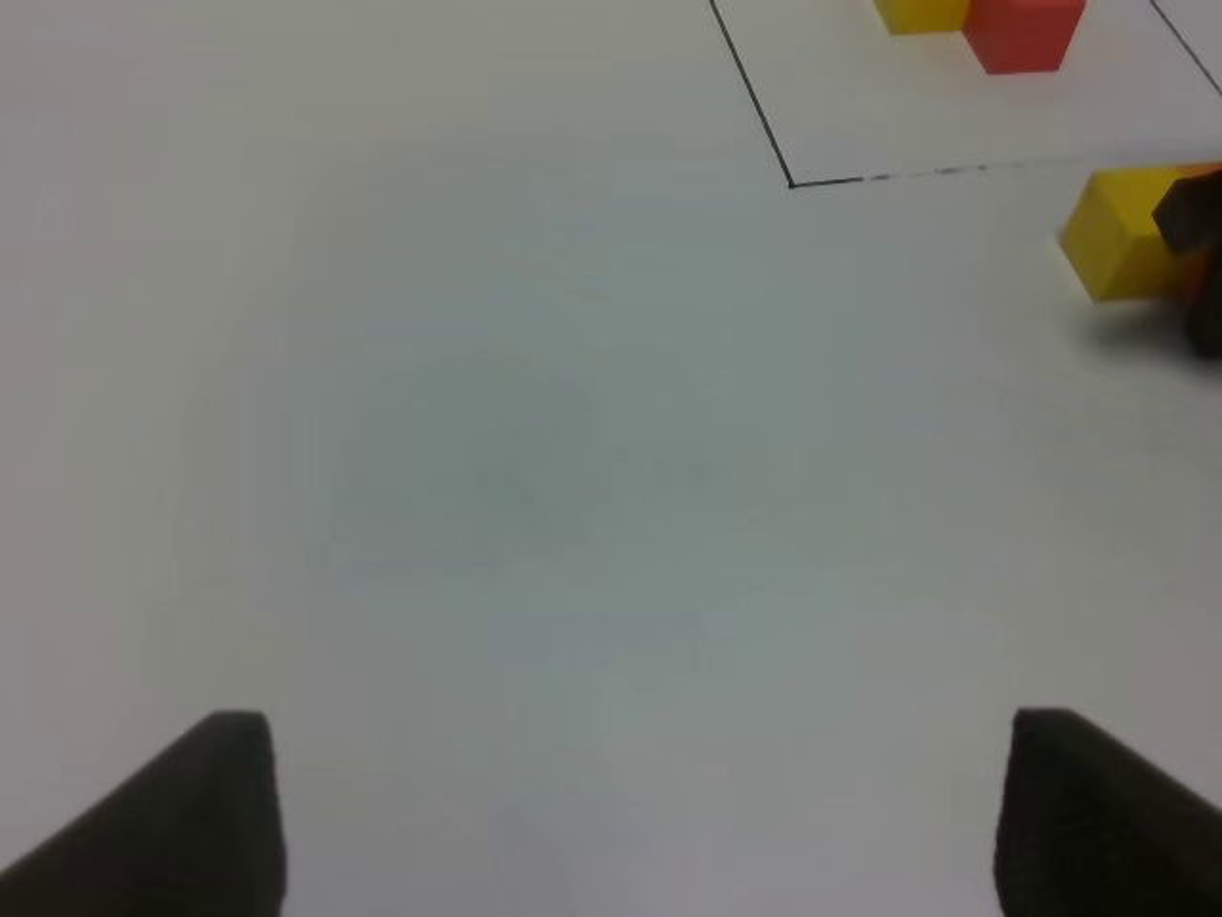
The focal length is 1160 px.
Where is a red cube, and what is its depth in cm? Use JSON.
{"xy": [1020, 37], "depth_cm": 59.2}
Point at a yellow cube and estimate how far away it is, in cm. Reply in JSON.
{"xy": [1117, 253], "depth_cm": 48.8}
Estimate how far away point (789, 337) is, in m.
0.487
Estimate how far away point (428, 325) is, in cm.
48.4
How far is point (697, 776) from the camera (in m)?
0.370
